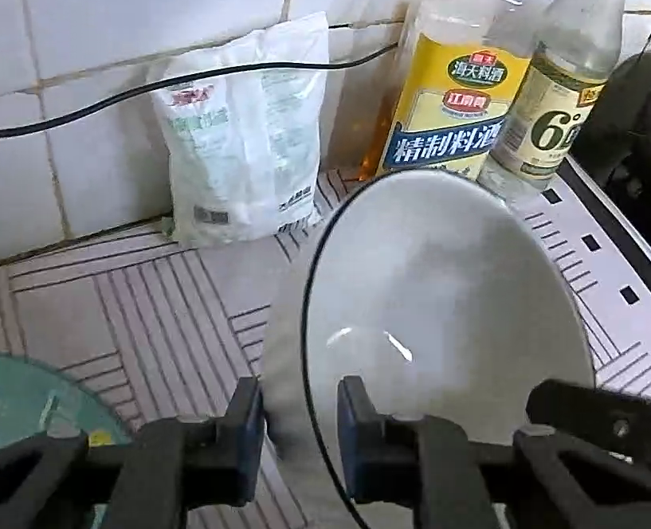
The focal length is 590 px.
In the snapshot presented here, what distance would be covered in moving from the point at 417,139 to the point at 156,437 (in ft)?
1.054

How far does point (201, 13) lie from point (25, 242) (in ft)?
0.637

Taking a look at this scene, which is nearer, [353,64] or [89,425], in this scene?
[89,425]

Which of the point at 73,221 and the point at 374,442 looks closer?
the point at 374,442

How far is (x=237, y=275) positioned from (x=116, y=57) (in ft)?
0.524

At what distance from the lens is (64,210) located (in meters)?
0.371

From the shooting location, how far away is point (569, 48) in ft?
1.245

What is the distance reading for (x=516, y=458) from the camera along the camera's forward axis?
9.0 cm

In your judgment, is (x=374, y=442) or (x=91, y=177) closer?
(x=374, y=442)

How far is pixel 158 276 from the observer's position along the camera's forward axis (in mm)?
376

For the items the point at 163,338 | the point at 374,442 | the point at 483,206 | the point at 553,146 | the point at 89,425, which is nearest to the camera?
the point at 374,442

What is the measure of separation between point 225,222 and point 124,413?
13.1 cm

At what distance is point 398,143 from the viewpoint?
0.388m

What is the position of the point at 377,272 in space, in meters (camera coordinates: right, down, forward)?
(0.018, 0.003, 0.200)

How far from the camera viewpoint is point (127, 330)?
1.142ft

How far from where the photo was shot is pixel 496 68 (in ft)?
1.114

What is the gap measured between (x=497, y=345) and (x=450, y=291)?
0.026 meters

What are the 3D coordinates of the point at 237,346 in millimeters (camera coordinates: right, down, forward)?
(-53, 49, 354)

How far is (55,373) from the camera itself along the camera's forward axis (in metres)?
0.273

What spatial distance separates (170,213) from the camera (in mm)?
413

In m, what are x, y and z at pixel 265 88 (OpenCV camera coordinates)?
(-0.035, -0.104, 0.337)

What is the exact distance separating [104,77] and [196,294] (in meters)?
0.149

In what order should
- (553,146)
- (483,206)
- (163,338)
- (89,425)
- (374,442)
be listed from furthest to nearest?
(553,146) → (163,338) → (89,425) → (483,206) → (374,442)
